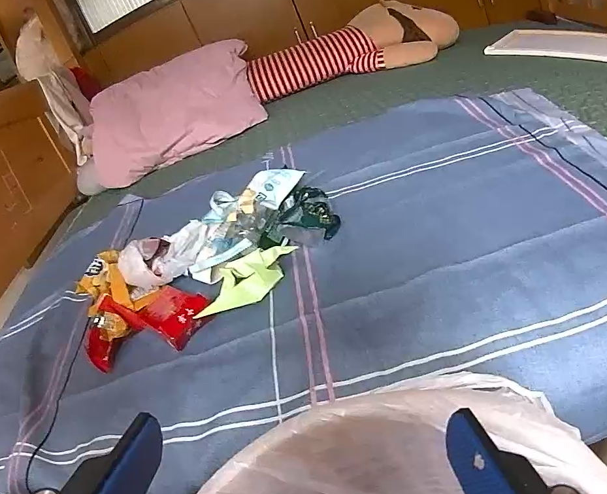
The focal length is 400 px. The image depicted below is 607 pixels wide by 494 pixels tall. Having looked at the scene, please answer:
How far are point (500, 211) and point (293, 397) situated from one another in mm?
285

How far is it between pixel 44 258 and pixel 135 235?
14.18 inches

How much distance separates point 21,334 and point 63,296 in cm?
11.4

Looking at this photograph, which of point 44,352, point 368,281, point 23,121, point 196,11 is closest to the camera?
point 368,281

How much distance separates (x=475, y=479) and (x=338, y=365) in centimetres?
23.1

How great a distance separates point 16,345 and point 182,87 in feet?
2.669

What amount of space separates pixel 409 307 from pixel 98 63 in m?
1.588

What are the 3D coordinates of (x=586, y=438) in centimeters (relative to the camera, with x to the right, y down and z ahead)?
(23.3, 14.5, 23.9)

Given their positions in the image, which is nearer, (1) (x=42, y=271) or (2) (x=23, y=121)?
(1) (x=42, y=271)

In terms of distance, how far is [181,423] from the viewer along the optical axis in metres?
0.310

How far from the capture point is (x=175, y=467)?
0.282m

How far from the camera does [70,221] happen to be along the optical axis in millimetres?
1016

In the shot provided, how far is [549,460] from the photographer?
13.3 cm

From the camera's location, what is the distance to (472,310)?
0.304 meters

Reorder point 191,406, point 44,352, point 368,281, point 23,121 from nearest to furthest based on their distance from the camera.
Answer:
point 191,406 < point 368,281 < point 44,352 < point 23,121

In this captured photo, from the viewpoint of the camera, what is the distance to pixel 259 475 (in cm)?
21.4

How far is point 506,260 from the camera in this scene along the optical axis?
13.16 inches

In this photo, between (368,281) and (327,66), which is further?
(327,66)

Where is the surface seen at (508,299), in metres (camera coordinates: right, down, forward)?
(0.169, 0.038, 0.300)

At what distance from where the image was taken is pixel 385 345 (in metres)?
0.308

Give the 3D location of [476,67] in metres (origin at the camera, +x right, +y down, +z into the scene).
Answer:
(0.427, -0.469, 0.879)

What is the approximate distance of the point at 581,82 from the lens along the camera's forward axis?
25.07 inches

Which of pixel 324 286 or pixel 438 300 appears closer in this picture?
pixel 438 300
